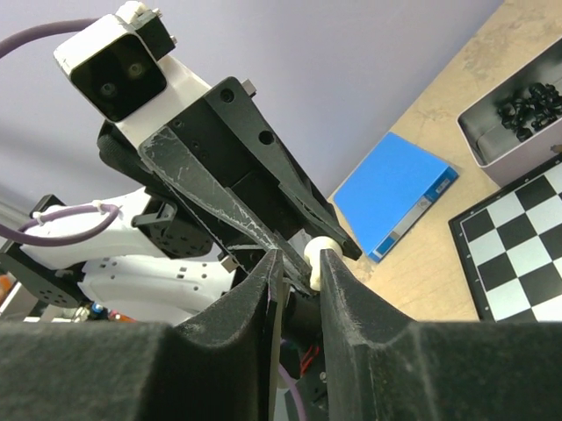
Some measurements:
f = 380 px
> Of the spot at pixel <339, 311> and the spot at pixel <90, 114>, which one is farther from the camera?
the spot at pixel <90, 114>
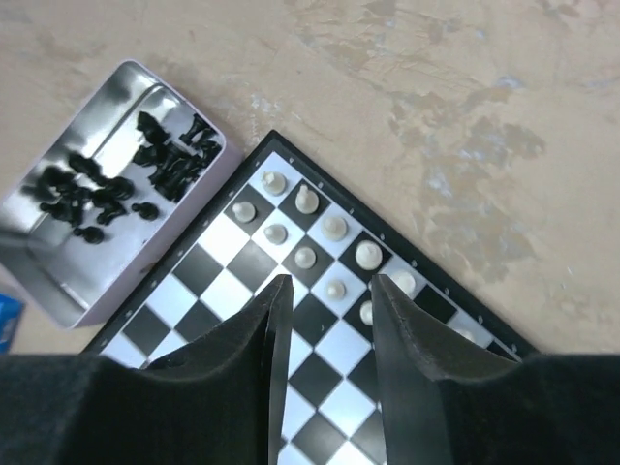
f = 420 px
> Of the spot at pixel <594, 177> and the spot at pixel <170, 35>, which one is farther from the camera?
the spot at pixel <170, 35>
